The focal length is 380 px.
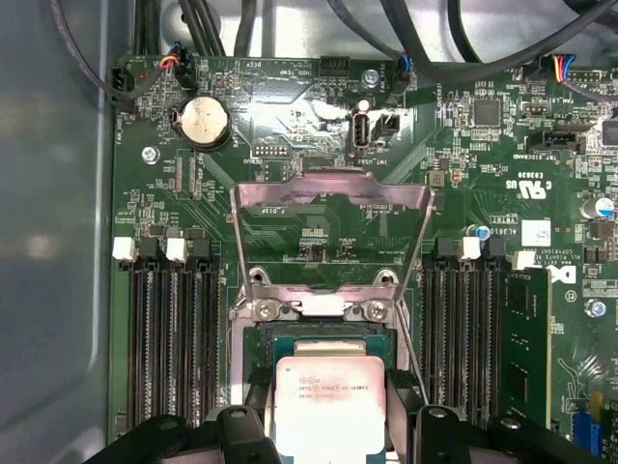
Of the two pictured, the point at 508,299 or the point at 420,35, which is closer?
the point at 508,299

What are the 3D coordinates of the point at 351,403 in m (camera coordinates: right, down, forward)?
(0.017, 0.064, 0.148)

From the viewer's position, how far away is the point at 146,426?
0.099 m

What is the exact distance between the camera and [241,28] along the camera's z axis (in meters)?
0.181

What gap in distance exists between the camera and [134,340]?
16.2cm

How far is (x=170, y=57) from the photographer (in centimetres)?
14.5

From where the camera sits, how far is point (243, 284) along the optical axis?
16.3cm

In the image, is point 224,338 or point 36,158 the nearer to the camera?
point 36,158

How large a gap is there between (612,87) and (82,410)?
0.263m

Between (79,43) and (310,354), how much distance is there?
0.488ft

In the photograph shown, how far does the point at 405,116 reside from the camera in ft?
0.552

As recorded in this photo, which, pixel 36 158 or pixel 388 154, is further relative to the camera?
pixel 388 154

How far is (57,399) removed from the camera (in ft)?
0.437

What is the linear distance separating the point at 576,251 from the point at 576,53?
97 mm

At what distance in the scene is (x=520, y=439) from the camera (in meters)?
0.096

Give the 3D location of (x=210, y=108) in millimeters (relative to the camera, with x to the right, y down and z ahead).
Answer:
(-40, -54, 160)

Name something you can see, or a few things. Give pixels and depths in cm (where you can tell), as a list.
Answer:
- cpu [330, 401]: 14.8 cm
- load plate [328, 186]

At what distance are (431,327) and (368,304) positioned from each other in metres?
0.029
